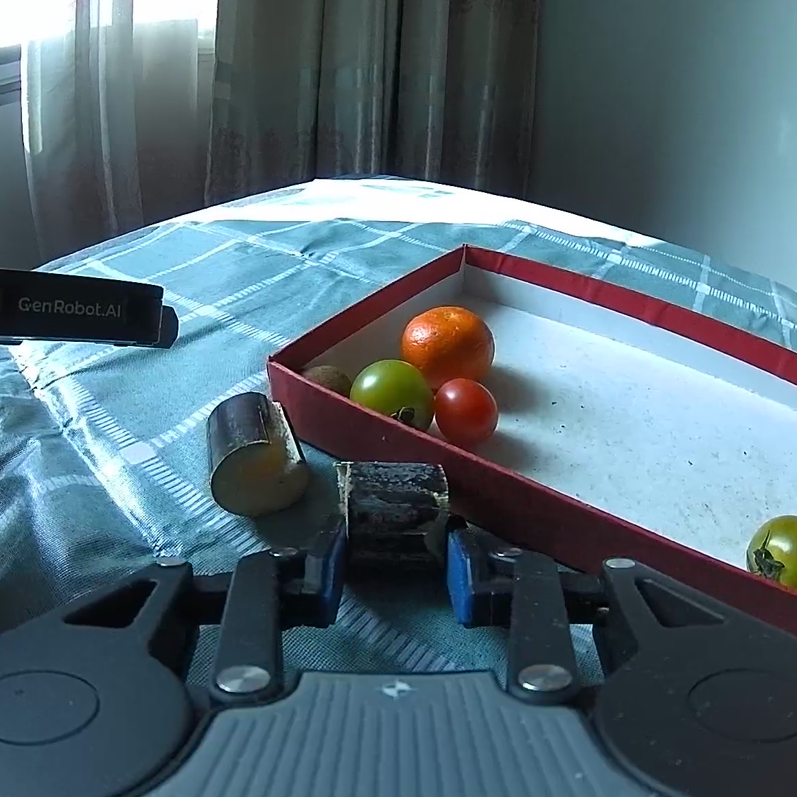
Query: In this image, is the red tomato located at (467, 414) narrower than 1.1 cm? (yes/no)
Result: no
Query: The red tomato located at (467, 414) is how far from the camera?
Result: About 19.9 cm from the camera.
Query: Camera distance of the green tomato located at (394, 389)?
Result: Approximately 19.2 cm.
